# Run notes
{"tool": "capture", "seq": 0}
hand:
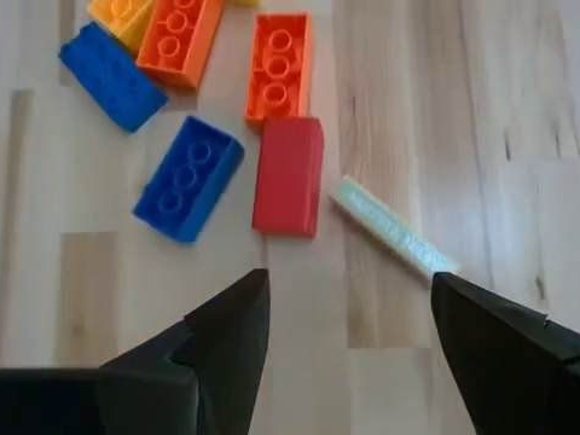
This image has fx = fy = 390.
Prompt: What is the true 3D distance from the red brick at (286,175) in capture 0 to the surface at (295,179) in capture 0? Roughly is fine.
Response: 5 mm

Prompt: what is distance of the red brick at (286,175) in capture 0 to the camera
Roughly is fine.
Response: 201 mm

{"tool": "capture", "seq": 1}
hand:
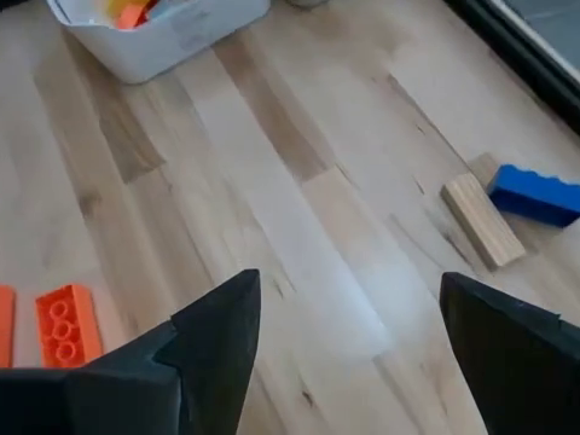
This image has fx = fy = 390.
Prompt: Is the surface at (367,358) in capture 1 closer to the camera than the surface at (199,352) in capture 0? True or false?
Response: false

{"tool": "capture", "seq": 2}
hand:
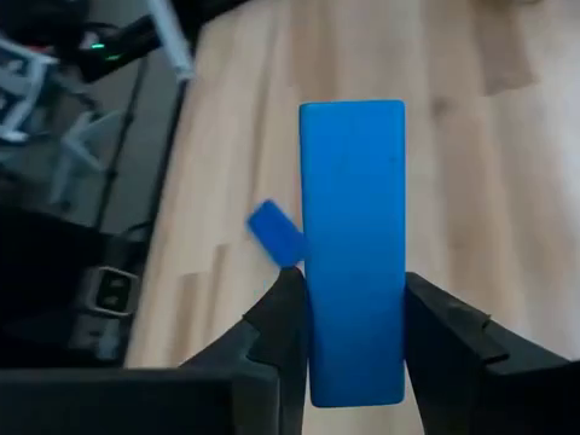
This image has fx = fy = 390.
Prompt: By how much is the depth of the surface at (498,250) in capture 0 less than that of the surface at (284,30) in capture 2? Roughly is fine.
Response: 293 mm

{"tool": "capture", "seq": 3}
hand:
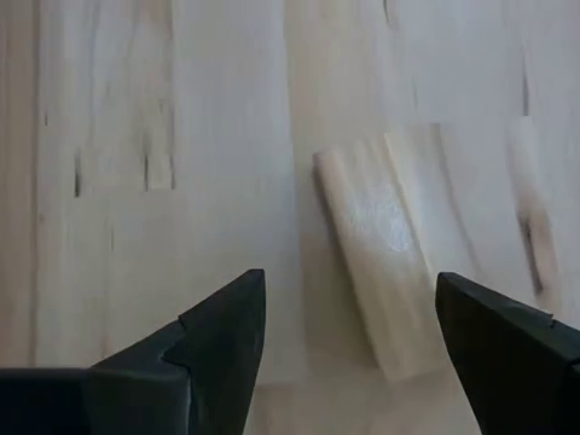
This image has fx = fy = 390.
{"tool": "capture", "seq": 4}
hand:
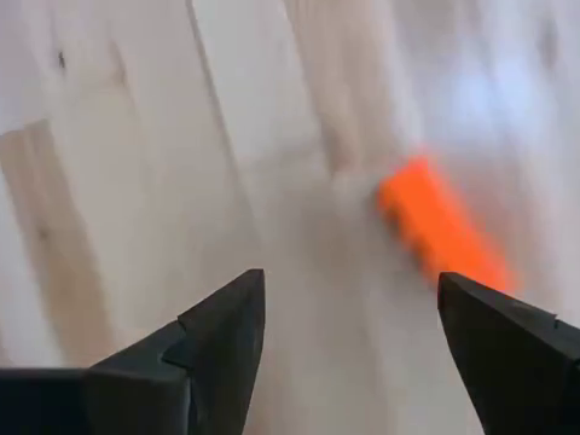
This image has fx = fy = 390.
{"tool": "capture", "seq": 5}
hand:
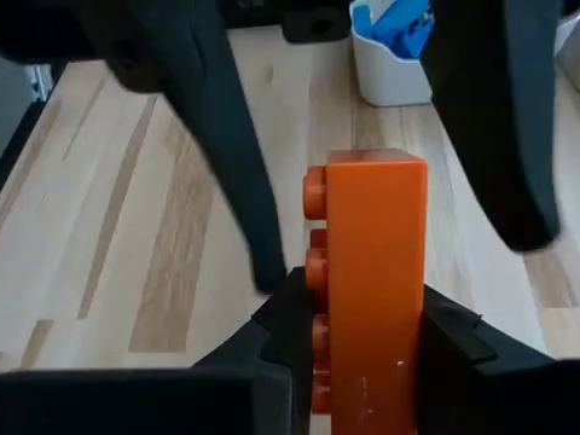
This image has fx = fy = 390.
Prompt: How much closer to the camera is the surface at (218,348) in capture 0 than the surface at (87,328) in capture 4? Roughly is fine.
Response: 157 mm

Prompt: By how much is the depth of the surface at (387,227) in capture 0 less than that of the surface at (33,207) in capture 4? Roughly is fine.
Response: 31 mm

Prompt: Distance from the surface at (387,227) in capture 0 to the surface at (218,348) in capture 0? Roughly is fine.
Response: 141 mm

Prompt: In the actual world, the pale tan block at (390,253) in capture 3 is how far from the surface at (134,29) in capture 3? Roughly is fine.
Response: 133 mm

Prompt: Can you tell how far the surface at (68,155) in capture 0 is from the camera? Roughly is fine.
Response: 262 mm

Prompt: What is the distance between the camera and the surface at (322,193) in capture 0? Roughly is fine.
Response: 226 mm

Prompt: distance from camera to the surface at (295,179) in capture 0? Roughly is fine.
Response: 200 mm

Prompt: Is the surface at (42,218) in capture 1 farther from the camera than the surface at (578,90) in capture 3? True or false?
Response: true

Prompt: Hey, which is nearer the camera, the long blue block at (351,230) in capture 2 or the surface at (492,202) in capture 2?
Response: the long blue block at (351,230) in capture 2

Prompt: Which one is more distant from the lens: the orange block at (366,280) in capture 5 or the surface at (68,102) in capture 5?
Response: the surface at (68,102) in capture 5

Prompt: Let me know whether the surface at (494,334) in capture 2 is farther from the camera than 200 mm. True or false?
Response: false

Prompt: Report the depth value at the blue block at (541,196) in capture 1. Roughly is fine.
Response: 268 mm

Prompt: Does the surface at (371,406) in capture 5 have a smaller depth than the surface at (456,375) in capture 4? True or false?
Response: true

